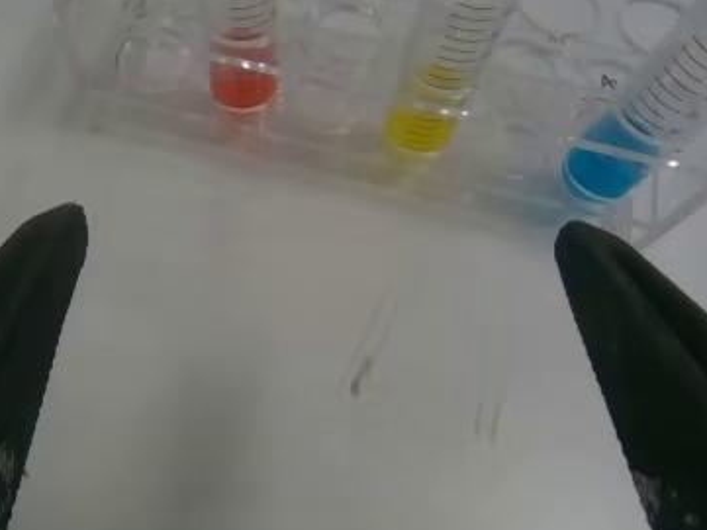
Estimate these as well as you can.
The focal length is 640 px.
Roughly how far is point [134, 30] from point [498, 470] in the actual scene?
[A] 254 millimetres
[B] 75 millimetres
[C] 138 millimetres
Answer:
[A] 254 millimetres
Could you estimate how far point [580, 133] is from the camera?
[A] 110 millimetres
[B] 255 millimetres
[C] 167 millimetres
Answer:
[B] 255 millimetres
What distance separates point [664, 8] from the camera?
[A] 737 millimetres
[B] 351 millimetres
[C] 1069 millimetres
[D] 509 millimetres
Answer:
[B] 351 millimetres
What's the as-the-crow-flies distance from point [185, 20] to point [704, 163]?
[A] 253 millimetres
[B] 138 millimetres
Answer:
[A] 253 millimetres
Tell me the distance from the viewpoint to point [185, 20].
[A] 302 millimetres
[B] 146 millimetres
Answer:
[A] 302 millimetres
